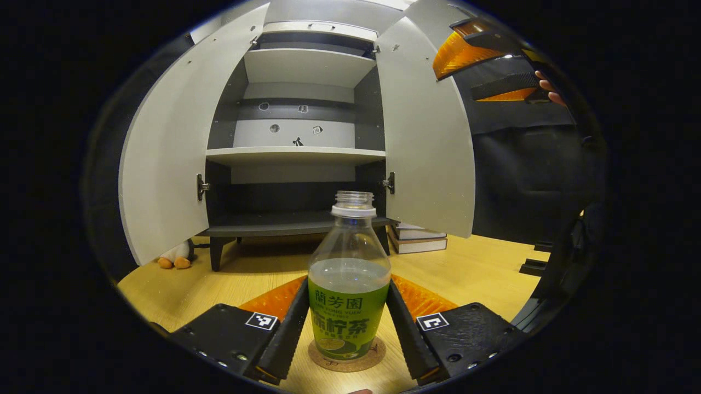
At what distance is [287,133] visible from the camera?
0.576 metres

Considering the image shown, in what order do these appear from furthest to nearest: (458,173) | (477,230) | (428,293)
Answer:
1. (477,230)
2. (458,173)
3. (428,293)

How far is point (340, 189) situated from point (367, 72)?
1.767ft

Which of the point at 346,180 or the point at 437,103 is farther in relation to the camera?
the point at 346,180

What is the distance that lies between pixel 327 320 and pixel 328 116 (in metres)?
0.701

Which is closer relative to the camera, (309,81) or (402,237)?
(402,237)

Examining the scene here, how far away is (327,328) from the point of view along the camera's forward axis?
0.327 feet

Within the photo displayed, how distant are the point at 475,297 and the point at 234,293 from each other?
46.7cm

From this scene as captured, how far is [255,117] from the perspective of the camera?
0.523m

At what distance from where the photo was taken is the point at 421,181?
1.048 ft

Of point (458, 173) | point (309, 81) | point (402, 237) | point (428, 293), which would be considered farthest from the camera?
point (309, 81)

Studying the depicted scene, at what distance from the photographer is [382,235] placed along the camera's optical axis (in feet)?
1.521

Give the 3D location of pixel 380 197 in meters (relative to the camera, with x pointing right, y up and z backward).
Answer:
(0.083, 0.003, -0.468)

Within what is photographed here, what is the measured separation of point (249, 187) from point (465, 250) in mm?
743

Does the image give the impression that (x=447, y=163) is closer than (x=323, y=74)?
Yes

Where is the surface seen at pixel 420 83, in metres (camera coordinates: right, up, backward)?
(0.150, 0.276, -0.269)

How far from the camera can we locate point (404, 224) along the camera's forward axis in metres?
0.471

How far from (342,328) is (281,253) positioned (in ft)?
1.444

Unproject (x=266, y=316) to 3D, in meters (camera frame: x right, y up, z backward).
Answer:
(-0.045, -0.072, -0.066)

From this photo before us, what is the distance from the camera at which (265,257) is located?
43.5 cm

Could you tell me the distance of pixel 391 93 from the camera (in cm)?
37.5

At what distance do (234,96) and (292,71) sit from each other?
0.252 m

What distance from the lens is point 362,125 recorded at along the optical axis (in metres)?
0.580
